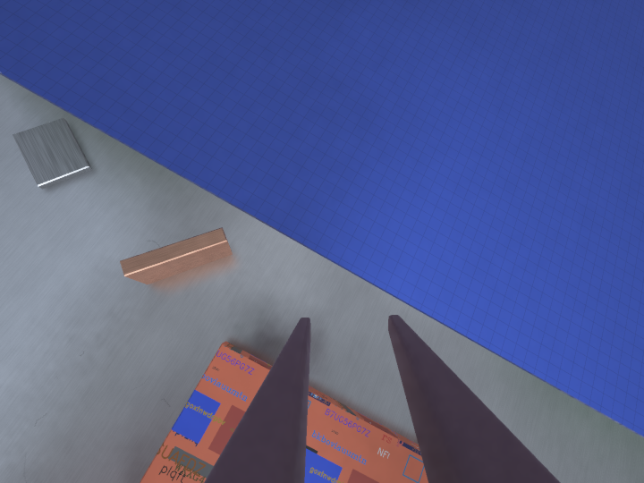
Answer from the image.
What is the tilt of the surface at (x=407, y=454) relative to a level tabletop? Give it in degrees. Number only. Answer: 0
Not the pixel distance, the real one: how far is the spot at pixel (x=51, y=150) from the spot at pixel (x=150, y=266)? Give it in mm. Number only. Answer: 154
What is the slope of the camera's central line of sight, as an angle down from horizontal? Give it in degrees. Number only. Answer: 71
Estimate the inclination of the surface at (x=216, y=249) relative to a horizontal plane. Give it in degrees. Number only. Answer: 89
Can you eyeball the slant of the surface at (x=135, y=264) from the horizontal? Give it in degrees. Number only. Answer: 0
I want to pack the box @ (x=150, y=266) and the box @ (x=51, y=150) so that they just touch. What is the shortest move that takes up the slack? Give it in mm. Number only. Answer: 105
